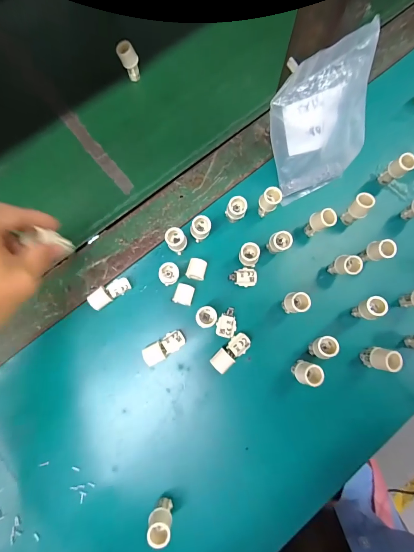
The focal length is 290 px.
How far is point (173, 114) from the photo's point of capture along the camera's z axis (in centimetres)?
37.0

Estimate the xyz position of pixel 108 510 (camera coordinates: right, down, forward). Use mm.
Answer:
(-94, 224, 279)

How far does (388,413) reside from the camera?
29.7 centimetres

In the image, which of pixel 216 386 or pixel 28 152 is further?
pixel 28 152

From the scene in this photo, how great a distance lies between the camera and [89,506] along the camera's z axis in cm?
27.8

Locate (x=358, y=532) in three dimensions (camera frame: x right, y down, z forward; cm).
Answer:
(15.6, 26.4, 30.1)

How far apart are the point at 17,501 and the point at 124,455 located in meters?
0.107

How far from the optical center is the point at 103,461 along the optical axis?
288mm

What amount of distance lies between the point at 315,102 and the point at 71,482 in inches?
17.28

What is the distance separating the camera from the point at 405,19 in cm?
38.6

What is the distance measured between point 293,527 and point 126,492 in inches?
6.55

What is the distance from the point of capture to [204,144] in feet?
1.186

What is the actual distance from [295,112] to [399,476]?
1.338 m

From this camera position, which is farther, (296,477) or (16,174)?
(16,174)

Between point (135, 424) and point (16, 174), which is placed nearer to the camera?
point (135, 424)

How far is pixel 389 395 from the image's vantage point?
11.79 inches

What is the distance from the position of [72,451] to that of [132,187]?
0.291m

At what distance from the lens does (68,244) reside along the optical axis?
10.25 inches

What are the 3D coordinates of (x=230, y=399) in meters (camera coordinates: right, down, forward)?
(0.024, 0.128, 0.302)

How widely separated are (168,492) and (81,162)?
372 millimetres

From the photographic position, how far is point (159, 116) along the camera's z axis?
0.371 meters
